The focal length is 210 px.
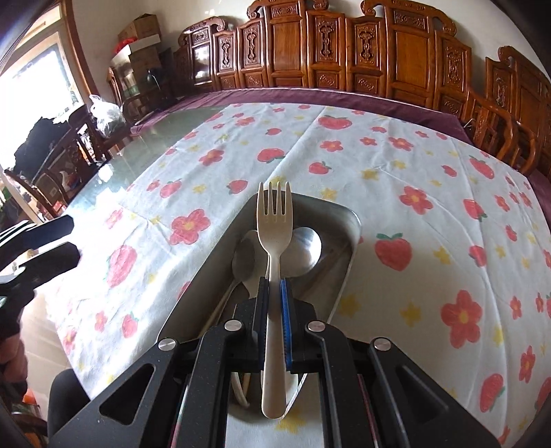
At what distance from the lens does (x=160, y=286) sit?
23.9 centimetres

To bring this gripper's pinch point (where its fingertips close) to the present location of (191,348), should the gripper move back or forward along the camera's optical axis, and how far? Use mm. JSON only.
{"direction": "back", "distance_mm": 57}

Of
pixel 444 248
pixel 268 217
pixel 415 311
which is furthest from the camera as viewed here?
pixel 444 248

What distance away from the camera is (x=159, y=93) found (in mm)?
1251

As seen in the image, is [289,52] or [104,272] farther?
[289,52]

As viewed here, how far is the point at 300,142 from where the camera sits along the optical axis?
0.39 meters

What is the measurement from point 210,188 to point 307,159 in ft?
0.57

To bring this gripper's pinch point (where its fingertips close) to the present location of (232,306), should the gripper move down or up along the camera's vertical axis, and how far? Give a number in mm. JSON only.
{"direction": "down", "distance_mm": 41}

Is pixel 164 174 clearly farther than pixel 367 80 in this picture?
No

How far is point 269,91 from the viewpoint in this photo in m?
1.01

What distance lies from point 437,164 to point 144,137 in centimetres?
89.1

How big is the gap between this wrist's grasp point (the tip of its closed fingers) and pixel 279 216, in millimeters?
55

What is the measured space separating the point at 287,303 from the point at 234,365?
40 mm

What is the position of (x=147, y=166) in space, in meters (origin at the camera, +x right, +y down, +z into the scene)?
(-0.323, -0.169, 0.455)

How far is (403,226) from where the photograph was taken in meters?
0.24

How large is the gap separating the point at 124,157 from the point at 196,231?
1.768ft

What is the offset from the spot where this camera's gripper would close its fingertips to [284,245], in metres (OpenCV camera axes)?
(0.006, -0.028, 0.015)

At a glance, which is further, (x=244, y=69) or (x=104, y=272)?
(x=244, y=69)

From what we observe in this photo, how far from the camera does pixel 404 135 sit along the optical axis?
375 mm

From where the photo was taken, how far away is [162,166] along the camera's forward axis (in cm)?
43.2

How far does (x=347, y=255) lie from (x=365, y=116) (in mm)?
417

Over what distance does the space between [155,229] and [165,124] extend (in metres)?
0.58

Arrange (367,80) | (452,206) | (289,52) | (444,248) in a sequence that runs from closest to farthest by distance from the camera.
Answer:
(444,248) → (452,206) → (367,80) → (289,52)

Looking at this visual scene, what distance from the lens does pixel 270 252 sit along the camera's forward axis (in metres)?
0.14

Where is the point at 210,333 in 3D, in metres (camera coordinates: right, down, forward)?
(-0.025, 0.039, 0.074)

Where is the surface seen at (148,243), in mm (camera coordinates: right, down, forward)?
(-195, 17, 289)

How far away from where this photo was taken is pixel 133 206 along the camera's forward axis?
0.36m
